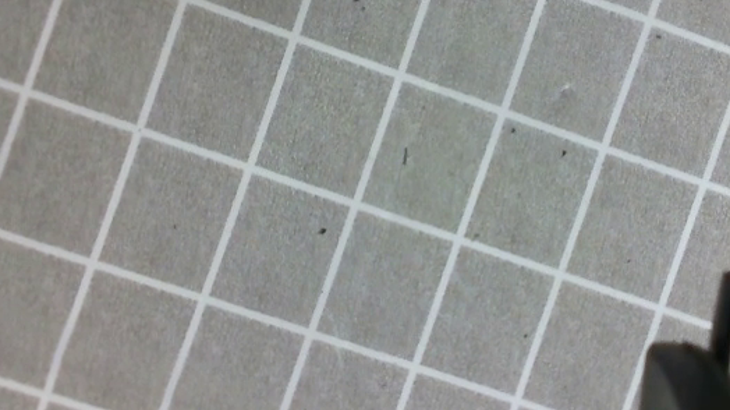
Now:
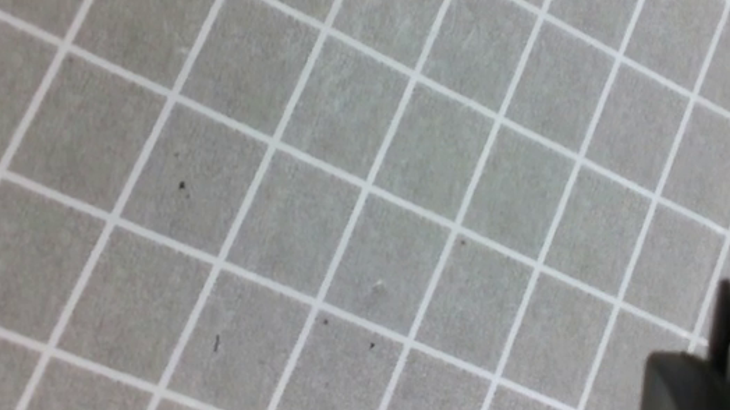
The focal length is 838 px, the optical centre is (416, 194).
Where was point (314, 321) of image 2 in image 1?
[501, 130]
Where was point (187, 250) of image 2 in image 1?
[367, 64]
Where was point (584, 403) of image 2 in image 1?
out of view
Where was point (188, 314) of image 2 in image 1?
[374, 128]
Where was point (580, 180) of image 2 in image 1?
out of view
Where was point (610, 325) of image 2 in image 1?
out of view
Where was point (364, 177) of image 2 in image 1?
out of view
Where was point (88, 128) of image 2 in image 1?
out of view
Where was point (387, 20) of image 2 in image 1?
out of view
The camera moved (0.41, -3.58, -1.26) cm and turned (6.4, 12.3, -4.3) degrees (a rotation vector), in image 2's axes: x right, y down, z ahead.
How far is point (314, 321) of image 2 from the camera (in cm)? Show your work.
Same point in image 1: (501, 130)
Lens distortion: small
Corrected for the turn = (501, 130) rotated by (-6.4, -12.3, 4.3) degrees = (321, 224)
Disparity in y = 224 - 321 = -97 px
Pixels from centre = 224 - 194 = 30 px
Depth = (focal length × move down - pixels from centre × move ahead) / disparity = (838 × (-3.58) - 30 × (-1.26)) / (-97) = (-3000.04 - (-37.8)) / (-97) = -2962.24 / (-97) = 30.5 cm
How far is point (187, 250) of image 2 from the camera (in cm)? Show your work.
Same point in image 1: (367, 64)
Lens distortion: small
Corrected for the turn = (367, 64) rotated by (-6.4, -12.3, 4.3) degrees = (190, 146)
Disparity in y = 146 - 250 = -104 px
Pixels from centre = 146 - 194 = -48 px
Depth = (focal length × move down - pixels from centre × move ahead) / disparity = (838 × (-3.58) - (-48) × (-1.26)) / (-104) = (-3000.04 - 60.48) / (-104) = -3060.52 / (-104) = 29.4 cm
